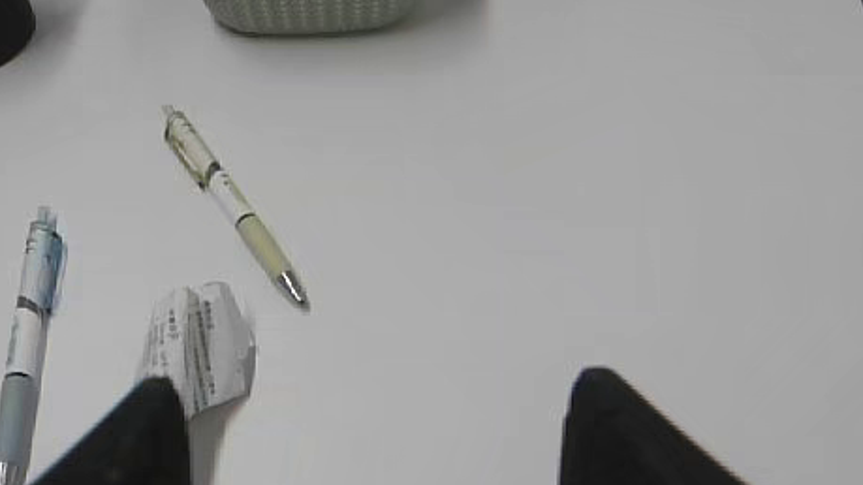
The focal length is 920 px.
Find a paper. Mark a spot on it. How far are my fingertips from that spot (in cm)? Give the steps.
Where the fingertips would meet: at (377, 444), depth ≈ 12.1 cm
Paper: at (198, 341), depth ≈ 36.1 cm
Ahead = object depth - fingertip depth = 36.1 - 12.1 = 24.0 cm
Right of the fingertips ≈ -7.3 cm
Down from the fingertips ≈ 1.0 cm
Straight-line distance = √(ahead² + right² + down²) = √(24.0² + (-7.3)² + 1.0²) = 25.1 cm
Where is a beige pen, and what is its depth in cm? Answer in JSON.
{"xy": [185, 140], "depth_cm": 46.0}
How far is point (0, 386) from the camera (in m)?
0.386
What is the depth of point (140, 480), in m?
0.098
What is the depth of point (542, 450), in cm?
36.3
